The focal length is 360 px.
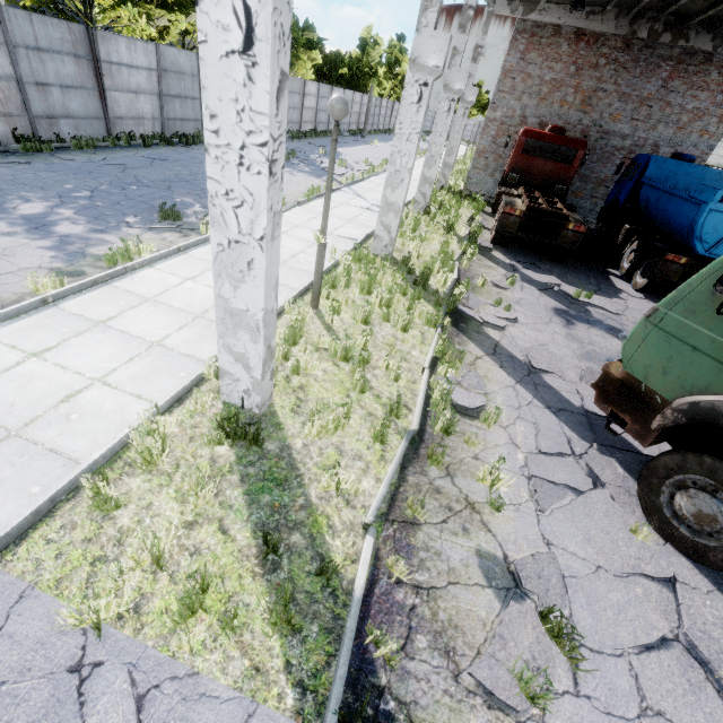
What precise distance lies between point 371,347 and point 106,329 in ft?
13.7

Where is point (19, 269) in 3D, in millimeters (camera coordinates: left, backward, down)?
(6056, -6406, -1632)

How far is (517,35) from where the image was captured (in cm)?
1702

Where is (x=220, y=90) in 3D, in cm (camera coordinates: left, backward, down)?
(110, -282, -211)

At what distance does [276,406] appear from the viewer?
4883 mm

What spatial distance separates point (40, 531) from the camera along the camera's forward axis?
10.4 feet

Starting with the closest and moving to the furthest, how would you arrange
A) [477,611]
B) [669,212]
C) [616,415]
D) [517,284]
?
[477,611] < [616,415] < [517,284] < [669,212]

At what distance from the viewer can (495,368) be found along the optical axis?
21.8 feet

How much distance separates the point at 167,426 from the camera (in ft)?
13.7

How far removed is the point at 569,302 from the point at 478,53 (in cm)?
1478

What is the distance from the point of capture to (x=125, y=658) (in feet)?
8.58

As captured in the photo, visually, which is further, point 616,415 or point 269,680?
point 616,415

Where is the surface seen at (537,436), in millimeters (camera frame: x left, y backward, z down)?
(-2580, -5309, 1103)

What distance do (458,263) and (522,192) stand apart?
644cm

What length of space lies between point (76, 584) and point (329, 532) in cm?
210

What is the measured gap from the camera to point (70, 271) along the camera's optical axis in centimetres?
665

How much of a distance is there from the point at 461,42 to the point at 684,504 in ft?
47.5

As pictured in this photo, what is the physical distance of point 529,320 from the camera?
862cm

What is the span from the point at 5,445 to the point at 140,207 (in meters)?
8.40

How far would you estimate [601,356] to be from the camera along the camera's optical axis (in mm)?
7805

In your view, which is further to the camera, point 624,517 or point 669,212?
point 669,212

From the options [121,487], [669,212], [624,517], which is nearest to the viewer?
[121,487]

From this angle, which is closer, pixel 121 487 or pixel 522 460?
pixel 121 487
